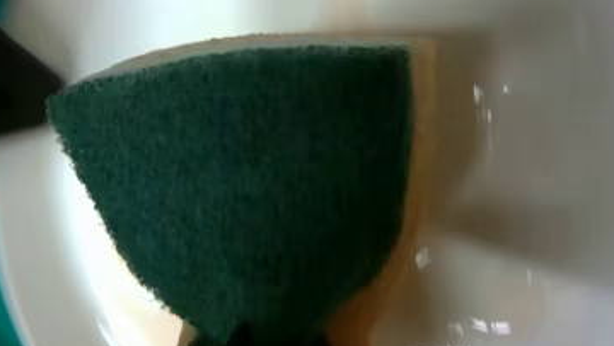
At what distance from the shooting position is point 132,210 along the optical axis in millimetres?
91

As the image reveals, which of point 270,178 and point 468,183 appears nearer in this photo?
point 270,178

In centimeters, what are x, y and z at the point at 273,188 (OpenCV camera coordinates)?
(-0.5, 0.2, 8.5)

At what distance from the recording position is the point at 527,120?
0.381 feet

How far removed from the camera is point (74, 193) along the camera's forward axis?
0.543 ft

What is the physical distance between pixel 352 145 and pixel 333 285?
0.022 meters

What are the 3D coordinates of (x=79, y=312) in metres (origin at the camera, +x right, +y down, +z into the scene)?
(-0.070, 0.043, 0.168)

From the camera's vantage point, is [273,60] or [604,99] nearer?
[273,60]

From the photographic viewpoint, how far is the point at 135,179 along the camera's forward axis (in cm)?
9.0

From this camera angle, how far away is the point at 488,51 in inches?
4.58

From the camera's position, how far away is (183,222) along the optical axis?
8.8cm

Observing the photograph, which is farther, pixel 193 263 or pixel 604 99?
pixel 604 99

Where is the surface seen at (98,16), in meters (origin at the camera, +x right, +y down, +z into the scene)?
(-0.059, -0.045, 0.153)

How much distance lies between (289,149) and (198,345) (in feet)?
0.117

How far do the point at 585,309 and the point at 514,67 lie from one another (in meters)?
0.052

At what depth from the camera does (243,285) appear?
0.085 metres

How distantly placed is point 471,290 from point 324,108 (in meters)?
0.063

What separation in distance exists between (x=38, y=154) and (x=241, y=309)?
0.110m

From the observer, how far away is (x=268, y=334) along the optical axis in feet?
0.275

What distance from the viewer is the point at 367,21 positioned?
0.125 m
